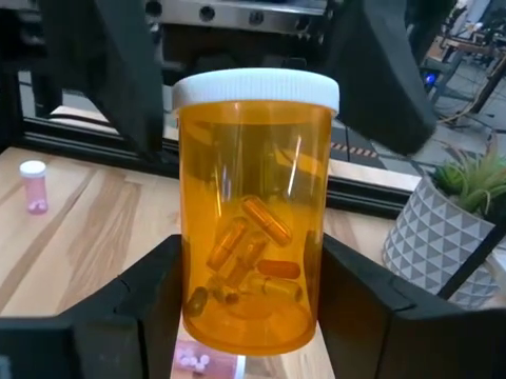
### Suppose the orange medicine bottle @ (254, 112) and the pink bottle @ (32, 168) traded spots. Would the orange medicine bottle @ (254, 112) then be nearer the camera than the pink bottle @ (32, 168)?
no

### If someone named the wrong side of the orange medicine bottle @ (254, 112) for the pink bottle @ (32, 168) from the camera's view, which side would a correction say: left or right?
left

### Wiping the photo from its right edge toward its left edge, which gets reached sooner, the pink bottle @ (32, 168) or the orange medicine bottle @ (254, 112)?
the orange medicine bottle

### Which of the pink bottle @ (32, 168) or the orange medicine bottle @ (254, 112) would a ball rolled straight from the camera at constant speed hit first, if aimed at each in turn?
the orange medicine bottle

